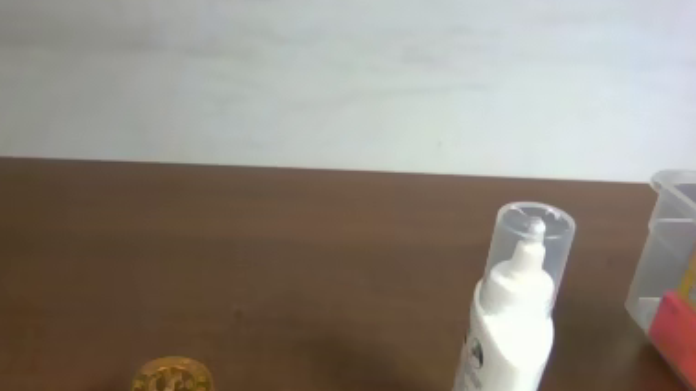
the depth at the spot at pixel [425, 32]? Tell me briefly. 59.3 centimetres.
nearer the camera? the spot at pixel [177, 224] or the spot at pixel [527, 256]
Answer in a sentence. The spot at pixel [527, 256] is the nearer one.
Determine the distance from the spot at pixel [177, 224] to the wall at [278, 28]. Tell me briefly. About 21.4 centimetres apart.
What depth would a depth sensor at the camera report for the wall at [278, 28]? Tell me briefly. Close to 58.1 centimetres.
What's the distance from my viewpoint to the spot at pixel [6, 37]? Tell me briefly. 56.5 centimetres, roughly.
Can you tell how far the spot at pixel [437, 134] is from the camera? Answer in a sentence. The depth is 64.1 centimetres.
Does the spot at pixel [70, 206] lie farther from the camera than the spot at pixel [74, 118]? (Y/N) N.
